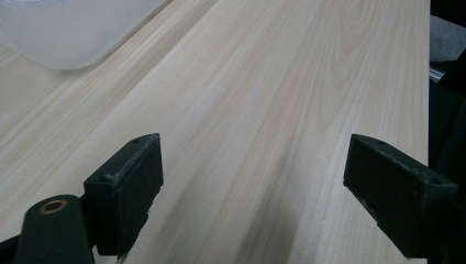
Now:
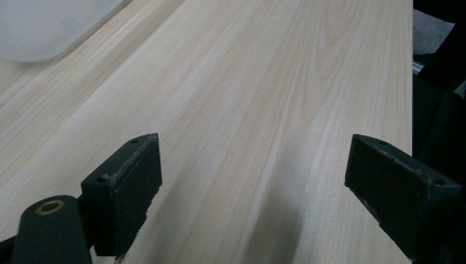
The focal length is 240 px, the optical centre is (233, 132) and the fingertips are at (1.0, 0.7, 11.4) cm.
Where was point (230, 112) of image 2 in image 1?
[249, 118]
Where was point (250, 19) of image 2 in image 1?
[268, 29]
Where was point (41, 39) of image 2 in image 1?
[78, 49]
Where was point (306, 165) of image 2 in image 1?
[321, 169]
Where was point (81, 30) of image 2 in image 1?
[114, 41]
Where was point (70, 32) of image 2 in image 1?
[104, 43]
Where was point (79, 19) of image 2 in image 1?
[113, 31]
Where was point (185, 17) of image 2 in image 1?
[206, 27]
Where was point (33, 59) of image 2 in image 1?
[71, 68]
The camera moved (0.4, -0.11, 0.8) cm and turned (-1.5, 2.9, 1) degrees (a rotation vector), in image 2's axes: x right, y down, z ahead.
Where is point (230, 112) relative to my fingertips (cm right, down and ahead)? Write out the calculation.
Match in image 1: (249, 118)
Lens distortion: small
With the camera's turn undone = (249, 118) rotated by (1.5, -2.9, -1) degrees = (237, 112)
Disparity in x = 237 − 230 = 7 px, too small to triangulate
Estimated depth ≈ 14.3 cm
Right of the camera = (x − centre x) × depth / focal length = (230 − 233) × 14.3 / 240 = -0.2 cm
Down from the camera = (y − centre y) × depth / focal length = (112 − 132) × 14.3 / 240 = -1.2 cm
From the fingertips = (right, down, depth) − fingertips = (-0.2, -1.2, 14.3) − (1.0, 0.7, 11.4) = (-1.2, -1.9, 2.9) cm
Between the fingers? no
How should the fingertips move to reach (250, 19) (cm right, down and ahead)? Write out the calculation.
Match in image 1: (268, 29)
Lens distortion: small
With the camera's turn undone = (268, 29) rotated by (1.5, -2.9, -1) degrees = (254, 22)
Disparity in x = 254 − 250 = 4 px, too small to triangulate
Estimated depth ≈ 18.8 cm
Right of the camera = (x − centre x) × depth / focal length = (250 − 233) × 18.8 / 240 = 1.3 cm
Down from the camera = (y − centre y) × depth / focal length = (19 − 132) × 18.8 / 240 = -8.9 cm
From the fingertips = (right, down, depth) − fingertips = (1.3, -8.9, 18.8) − (1.0, 0.7, 11.4) = (0.3, -9.6, 7.4) cm
Between the fingers? no
